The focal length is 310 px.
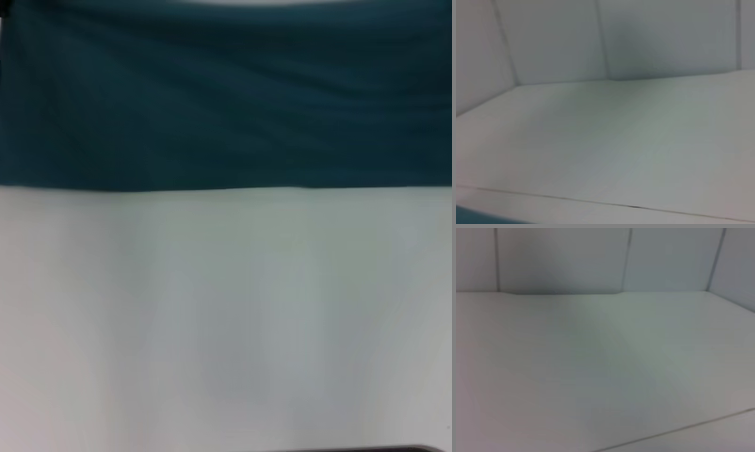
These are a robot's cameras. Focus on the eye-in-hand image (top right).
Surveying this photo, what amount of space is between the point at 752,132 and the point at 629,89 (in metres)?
0.447

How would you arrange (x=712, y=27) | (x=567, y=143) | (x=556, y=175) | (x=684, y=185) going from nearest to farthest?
(x=684, y=185) < (x=556, y=175) < (x=567, y=143) < (x=712, y=27)

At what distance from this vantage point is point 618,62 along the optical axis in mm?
1028

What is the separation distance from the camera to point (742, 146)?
20.22 inches

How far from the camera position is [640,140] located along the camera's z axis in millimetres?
613

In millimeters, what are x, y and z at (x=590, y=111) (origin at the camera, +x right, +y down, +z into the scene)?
(-40, -1, 825)

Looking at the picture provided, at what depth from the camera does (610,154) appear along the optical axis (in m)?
0.582

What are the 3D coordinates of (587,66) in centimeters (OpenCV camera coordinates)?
(-6.0, -15.8, 108.0)

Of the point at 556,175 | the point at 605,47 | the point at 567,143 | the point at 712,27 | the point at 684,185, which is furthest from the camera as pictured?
the point at 605,47

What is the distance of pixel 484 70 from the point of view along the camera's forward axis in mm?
1099

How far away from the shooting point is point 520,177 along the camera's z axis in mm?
567

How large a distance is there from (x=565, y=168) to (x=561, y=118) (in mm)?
270

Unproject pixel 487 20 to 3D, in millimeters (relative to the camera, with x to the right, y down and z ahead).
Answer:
(-402, -314, 1087)

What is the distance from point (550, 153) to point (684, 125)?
0.276 m

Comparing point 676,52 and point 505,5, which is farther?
point 505,5

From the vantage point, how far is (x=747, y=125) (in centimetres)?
57.6

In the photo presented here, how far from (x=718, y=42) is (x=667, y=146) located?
17.93 inches

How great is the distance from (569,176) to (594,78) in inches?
23.69

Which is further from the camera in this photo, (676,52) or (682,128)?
(676,52)

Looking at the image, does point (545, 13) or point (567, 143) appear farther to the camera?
point (545, 13)

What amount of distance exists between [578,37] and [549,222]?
733 mm

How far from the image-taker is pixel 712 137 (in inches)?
22.23

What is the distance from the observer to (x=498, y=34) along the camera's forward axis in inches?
44.62
